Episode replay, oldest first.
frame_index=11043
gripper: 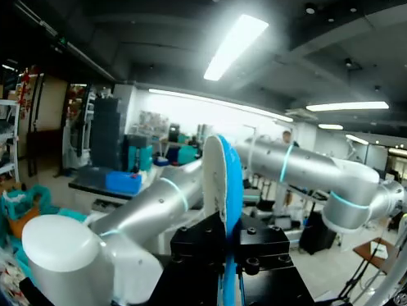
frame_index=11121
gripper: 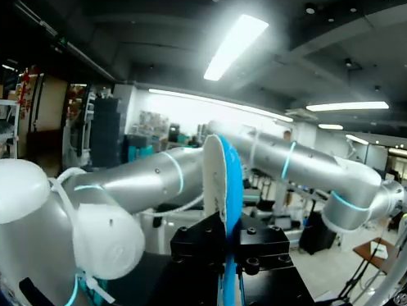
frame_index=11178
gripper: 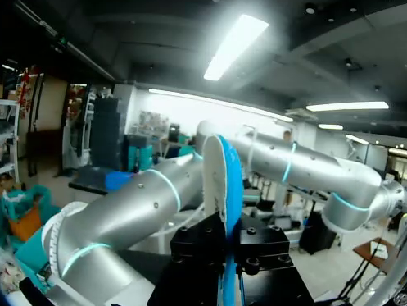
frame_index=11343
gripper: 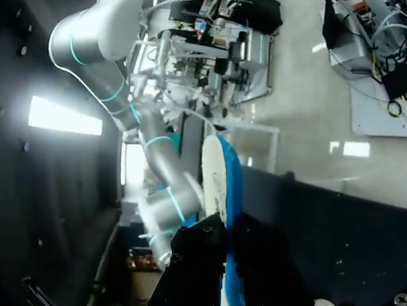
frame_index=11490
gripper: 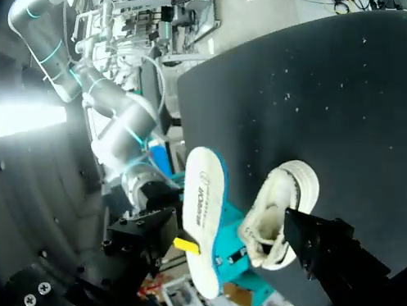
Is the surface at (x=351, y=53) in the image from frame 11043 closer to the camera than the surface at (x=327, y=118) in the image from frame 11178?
Yes.

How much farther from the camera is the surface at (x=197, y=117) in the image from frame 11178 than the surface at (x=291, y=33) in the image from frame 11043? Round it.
3.1 metres.

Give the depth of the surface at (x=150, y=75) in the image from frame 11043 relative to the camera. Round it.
4.5 metres.

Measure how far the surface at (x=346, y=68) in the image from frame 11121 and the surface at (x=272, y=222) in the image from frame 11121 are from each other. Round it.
3.1 metres.

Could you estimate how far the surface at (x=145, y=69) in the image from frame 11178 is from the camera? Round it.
4.5 metres.

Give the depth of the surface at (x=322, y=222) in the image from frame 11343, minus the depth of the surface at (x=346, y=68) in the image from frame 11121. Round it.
-1.9 metres.

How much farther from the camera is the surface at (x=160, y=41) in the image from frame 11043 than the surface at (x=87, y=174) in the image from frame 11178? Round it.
1.7 metres.

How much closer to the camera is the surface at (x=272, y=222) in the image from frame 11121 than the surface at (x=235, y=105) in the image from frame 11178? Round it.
3.1 metres.

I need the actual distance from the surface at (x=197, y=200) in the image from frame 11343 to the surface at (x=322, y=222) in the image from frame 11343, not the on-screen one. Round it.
0.3 metres.

